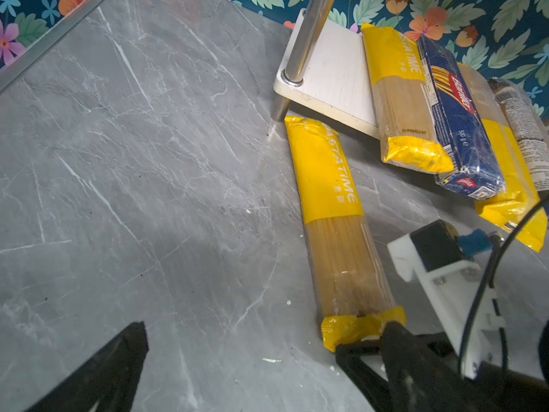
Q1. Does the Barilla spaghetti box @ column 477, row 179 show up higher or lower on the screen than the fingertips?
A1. Higher

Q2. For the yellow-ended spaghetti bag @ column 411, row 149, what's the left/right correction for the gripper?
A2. 164 mm to the right

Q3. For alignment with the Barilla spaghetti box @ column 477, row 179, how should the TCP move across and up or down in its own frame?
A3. 247 mm to the right, 20 mm down

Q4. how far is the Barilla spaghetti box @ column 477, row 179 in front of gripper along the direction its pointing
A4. 195 mm

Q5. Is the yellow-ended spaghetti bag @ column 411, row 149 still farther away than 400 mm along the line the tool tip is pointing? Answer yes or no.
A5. No

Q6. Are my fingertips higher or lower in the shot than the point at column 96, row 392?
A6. Higher

